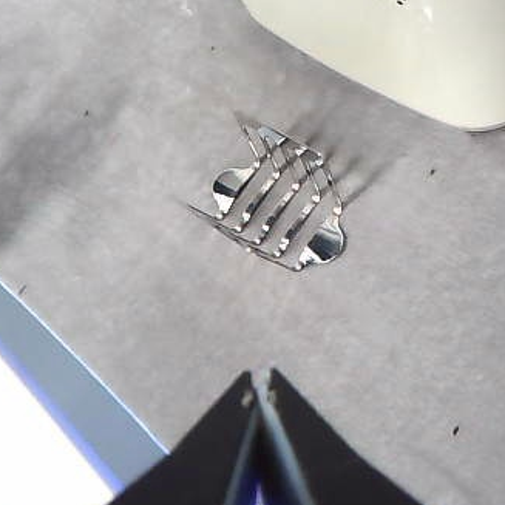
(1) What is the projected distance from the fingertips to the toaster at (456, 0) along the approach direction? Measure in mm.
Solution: 232 millimeters
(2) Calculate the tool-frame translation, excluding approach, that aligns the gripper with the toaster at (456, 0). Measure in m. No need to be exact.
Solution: 0.09 meters to the right, 0.06 meters up
